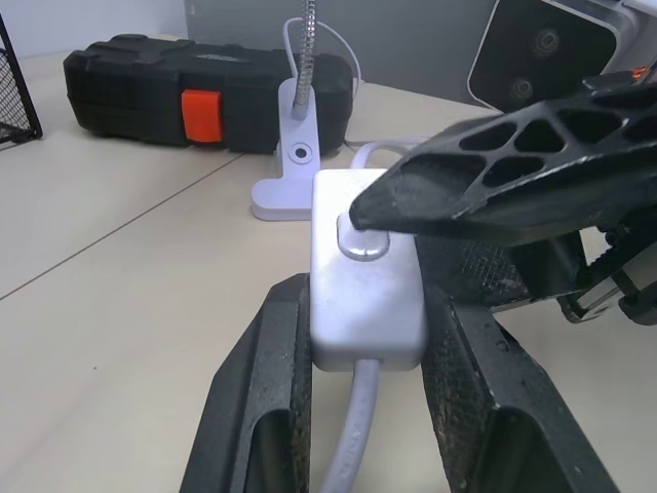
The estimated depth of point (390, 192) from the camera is 3.3 inches.
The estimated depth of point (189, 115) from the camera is 13.0 inches.
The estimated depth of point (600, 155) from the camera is 2.5 inches.
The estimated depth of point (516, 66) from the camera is 5.4 inches.
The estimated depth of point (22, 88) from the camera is 12.6 inches.
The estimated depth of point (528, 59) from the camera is 5.2 inches.
